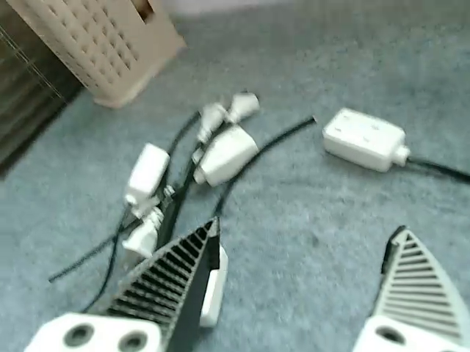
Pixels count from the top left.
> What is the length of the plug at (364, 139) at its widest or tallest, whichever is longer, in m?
0.056 metres.
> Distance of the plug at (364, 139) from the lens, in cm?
22.6 centimetres.
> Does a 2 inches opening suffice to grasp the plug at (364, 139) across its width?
Yes.
